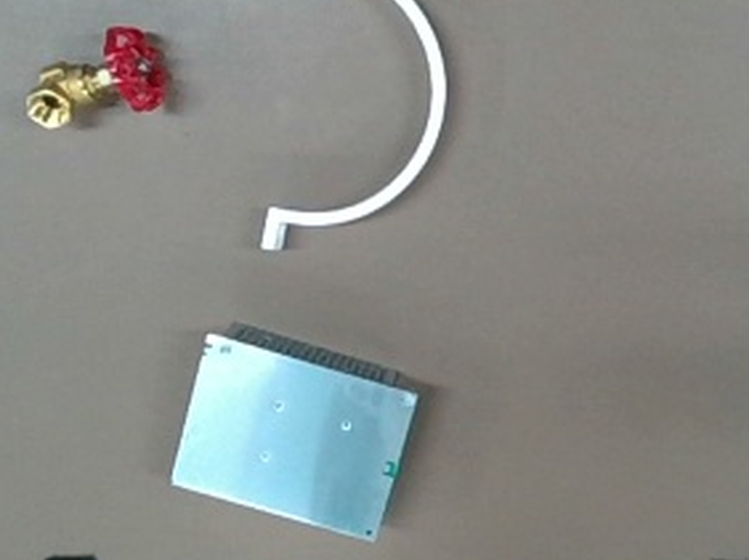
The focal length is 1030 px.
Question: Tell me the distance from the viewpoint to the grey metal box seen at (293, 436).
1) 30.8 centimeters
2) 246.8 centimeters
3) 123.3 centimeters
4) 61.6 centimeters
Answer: 4)

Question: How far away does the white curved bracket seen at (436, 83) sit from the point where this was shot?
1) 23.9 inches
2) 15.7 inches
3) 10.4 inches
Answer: 1)

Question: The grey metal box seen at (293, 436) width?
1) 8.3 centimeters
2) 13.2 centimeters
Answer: 2)

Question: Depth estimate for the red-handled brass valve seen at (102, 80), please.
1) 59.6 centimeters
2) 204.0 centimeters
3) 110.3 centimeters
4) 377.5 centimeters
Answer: 1)

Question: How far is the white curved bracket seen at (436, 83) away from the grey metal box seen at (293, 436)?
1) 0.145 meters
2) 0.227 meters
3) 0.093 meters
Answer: 2)

